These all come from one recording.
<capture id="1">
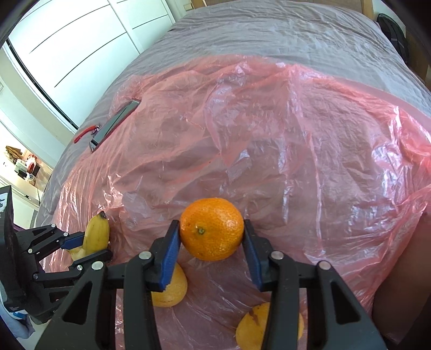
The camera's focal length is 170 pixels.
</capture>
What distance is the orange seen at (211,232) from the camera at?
90 millimeters
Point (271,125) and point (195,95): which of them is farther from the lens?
Point (195,95)
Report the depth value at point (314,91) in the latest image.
155 millimeters
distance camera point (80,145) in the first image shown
342 millimeters
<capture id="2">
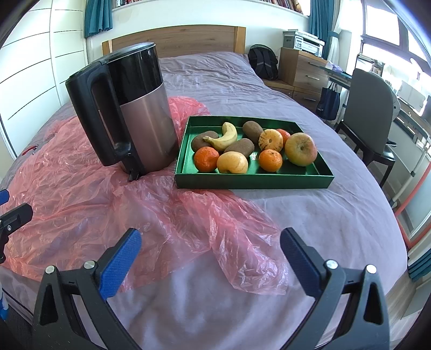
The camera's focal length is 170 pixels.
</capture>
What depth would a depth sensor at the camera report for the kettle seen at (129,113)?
217 millimeters
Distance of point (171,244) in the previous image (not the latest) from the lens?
83 millimeters
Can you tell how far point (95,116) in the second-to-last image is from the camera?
387 millimeters
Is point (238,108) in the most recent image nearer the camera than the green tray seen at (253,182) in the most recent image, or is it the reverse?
The green tray seen at (253,182) in the most recent image
